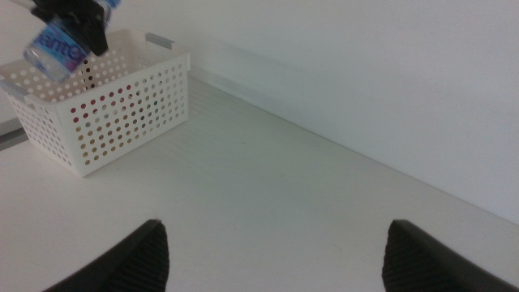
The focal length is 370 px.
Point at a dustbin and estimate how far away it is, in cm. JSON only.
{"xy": [105, 106], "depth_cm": 56.1}
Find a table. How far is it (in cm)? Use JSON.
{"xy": [268, 211], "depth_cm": 54.7}
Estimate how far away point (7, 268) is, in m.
0.46
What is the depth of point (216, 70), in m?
0.83
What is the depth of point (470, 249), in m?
0.50
